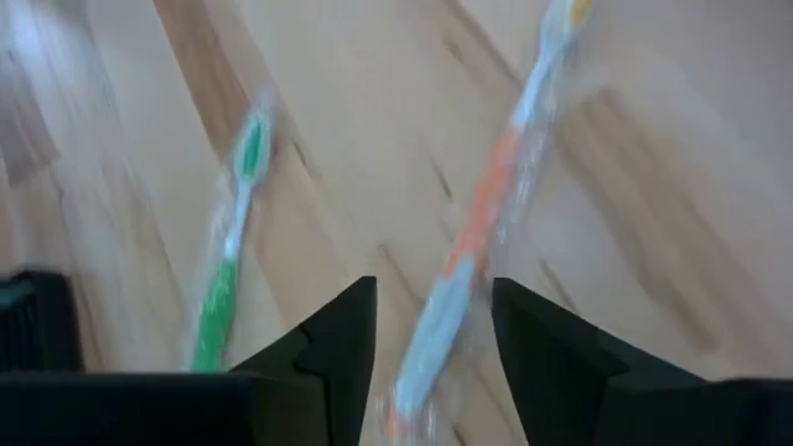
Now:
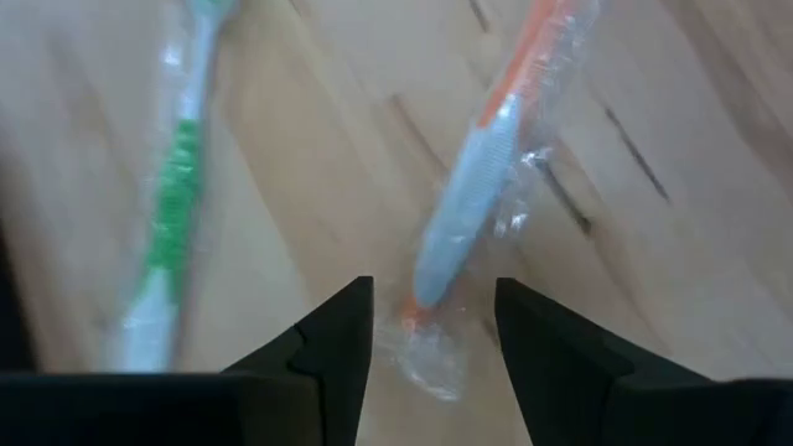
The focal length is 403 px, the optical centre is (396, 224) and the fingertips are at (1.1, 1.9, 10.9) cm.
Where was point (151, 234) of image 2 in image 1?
[195, 349]
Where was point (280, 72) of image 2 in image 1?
[298, 224]
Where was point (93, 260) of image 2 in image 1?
[147, 357]
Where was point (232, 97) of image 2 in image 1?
[261, 243]
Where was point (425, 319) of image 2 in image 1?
[405, 430]
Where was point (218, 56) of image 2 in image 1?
[251, 212]
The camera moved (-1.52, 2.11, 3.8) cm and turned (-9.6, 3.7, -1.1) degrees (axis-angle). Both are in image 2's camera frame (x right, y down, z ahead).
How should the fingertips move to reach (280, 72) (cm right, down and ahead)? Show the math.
Match in image 1: (298, 224)
Lens distortion: small
Corrected for the turn = (298, 224) rotated by (9.6, -3.7, 1.1) degrees = (269, 153)
Parallax in y = 153 - 72 = 81 px
Pixels from centre = 153 - 224 = -71 px
Depth = (focal length * move down - pixels from centre * move ahead) / parallax = (403 * 2.11 - (-71) * 3.8) / 81 = (850.33 - (-269.8)) / 81 = 1120.13 / 81 = 13.8 cm
Right of the camera = (x - centre x) * depth / focal length = (280 - 396) * 13.8 / 403 = -4.0 cm
Down from the camera = (y - centre y) * depth / focal length = (72 - 224) * 13.8 / 403 = -5.2 cm
From the fingertips = (right, down, depth) - fingertips = (-4.0, -5.2, 13.8) - (1.1, 1.9, 10.9) = (-5.1, -7.1, 2.9) cm
Between the fingers? no
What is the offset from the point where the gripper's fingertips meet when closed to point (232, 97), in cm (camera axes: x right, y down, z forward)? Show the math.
Match in image 1: (261, 243)
Lens distortion: small
Corrected for the turn = (261, 243) rotated by (9.6, -3.7, 1.1) degrees = (231, 172)
Parallax in y = 172 - 97 = 75 px
Pixels from centre = 172 - 224 = -52 px
Depth = (focal length * move down - pixels from centre * move ahead) / parallax = (403 * 2.11 - (-52) * 3.8) / 75 = (850.33 - (-197.6)) / 75 = 1047.93 / 75 = 14.0 cm
Right of the camera = (x - centre x) * depth / focal length = (232 - 396) * 14.0 / 403 = -5.7 cm
Down from the camera = (y - centre y) * depth / focal length = (97 - 224) * 14.0 / 403 = -4.4 cm
From the fingertips = (right, down, depth) - fingertips = (-5.7, -4.4, 14.0) - (1.1, 1.9, 10.9) = (-6.8, -6.3, 3.1) cm
Between the fingers? no
